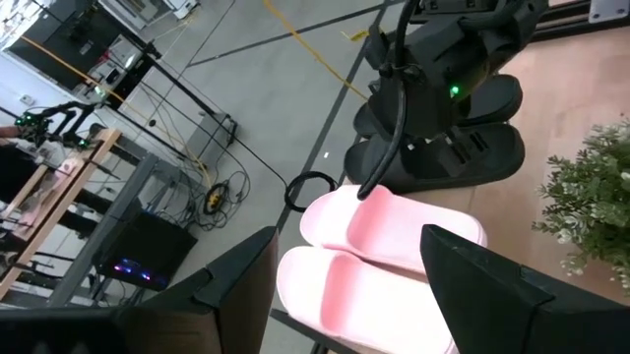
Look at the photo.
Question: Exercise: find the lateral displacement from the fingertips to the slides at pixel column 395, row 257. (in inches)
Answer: right by 3.1 in

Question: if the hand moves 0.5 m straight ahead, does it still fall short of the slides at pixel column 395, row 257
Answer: no

